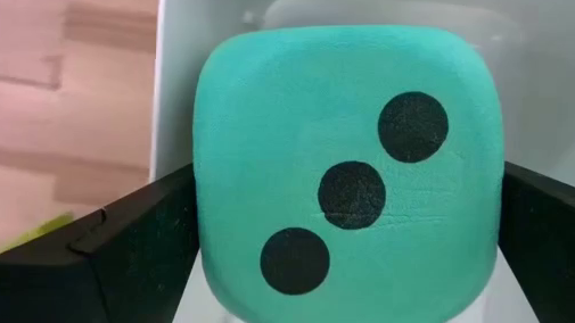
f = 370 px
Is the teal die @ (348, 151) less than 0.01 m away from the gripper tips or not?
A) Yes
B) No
B) No
